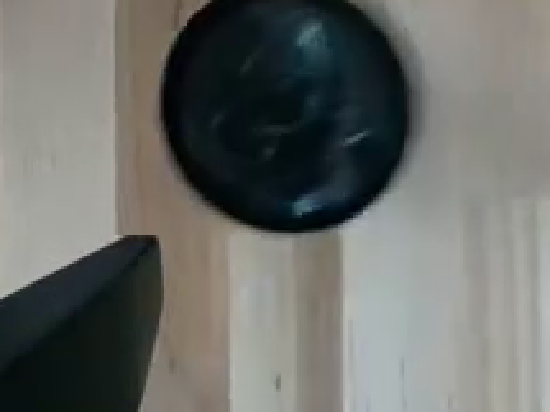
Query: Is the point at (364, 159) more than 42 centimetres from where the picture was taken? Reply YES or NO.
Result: NO
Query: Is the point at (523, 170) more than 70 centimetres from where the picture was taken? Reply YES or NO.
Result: NO
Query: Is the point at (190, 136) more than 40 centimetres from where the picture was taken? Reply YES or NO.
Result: NO
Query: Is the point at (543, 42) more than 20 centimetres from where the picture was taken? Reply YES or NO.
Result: YES
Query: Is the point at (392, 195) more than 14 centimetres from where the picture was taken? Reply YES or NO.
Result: YES
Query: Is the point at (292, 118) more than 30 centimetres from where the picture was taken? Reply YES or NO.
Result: NO
